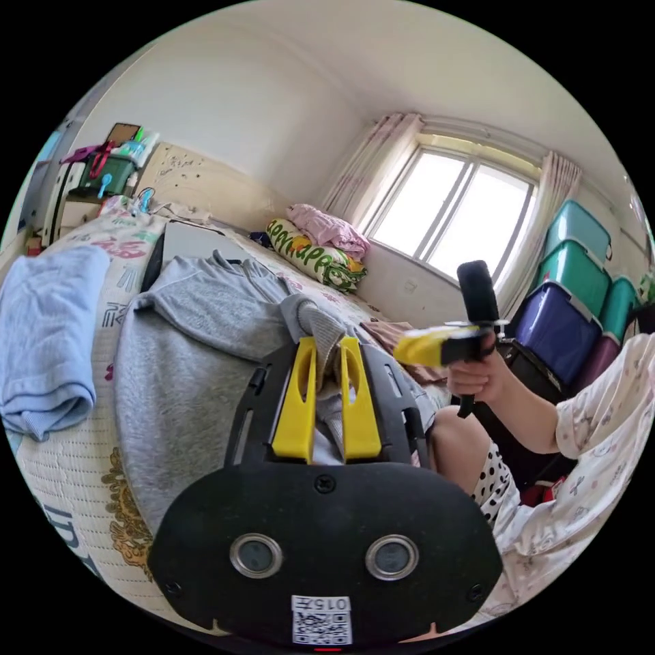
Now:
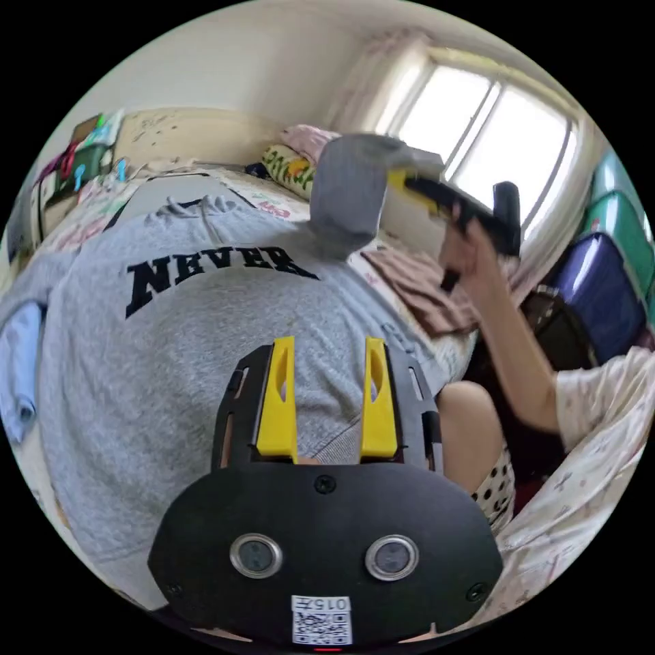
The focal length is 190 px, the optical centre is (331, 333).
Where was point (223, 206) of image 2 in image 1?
[259, 271]
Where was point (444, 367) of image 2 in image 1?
[433, 403]
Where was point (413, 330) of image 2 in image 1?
[408, 378]
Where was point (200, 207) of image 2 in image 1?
[243, 267]
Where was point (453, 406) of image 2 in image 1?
[444, 423]
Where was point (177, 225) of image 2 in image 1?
[230, 278]
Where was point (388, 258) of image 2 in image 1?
[380, 328]
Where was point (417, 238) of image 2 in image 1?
[396, 310]
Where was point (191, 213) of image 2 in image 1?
[236, 271]
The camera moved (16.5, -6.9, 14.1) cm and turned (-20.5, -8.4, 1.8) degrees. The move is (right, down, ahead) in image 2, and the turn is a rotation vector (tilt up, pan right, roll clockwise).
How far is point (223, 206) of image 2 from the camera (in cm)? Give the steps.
In image 1: (259, 271)
Lens distortion: too large to triangulate
Depth by eye ≈ 52.3 cm
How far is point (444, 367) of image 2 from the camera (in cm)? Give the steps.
In image 1: (433, 403)
Lens distortion: too large to triangulate
Depth by eye ≈ 48.2 cm
